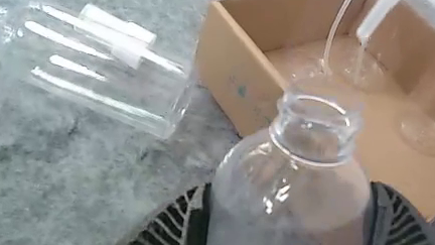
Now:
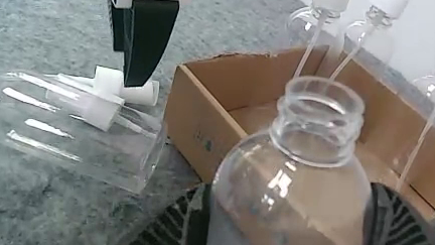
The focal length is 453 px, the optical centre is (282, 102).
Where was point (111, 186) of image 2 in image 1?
[138, 130]
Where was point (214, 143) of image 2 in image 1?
[249, 89]
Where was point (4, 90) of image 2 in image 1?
[26, 24]
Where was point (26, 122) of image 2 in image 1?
[50, 59]
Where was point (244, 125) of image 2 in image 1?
[280, 68]
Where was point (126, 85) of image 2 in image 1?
moved
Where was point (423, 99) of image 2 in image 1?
out of view
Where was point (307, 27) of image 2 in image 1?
out of view
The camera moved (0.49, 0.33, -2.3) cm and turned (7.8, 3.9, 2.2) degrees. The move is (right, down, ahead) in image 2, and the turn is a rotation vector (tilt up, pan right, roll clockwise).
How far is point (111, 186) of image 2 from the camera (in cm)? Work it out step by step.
Same point in image 1: (138, 130)
Lens distortion: small
Corrected for the turn = (138, 130) rotated by (-7.8, -3.9, -2.2) degrees = (103, 201)
Disparity in y = 201 - 186 = 15 px
Pixels from centre = 201 - 102 = 99 px
Depth = (focal length * move down - pixels from centre * move ahead) / disparity = (453 * 0.33 - 99 * (-2.3)) / 15 = (149.49 - (-227.7)) / 15 = 377.19 / 15 = 25.1 cm
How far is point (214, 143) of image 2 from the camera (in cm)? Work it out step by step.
Same point in image 1: (249, 89)
Lens distortion: small
Corrected for the turn = (249, 89) rotated by (-7.8, -3.9, -2.2) degrees = (218, 153)
Disparity in y = 153 - 143 = 10 px
Pixels from centre = 153 - 102 = 51 px
Depth = (focal length * move down - pixels from centre * move ahead) / disparity = (453 * 0.33 - 51 * (-2.3)) / 10 = (149.49 - (-117.3)) / 10 = 266.79 / 10 = 26.7 cm
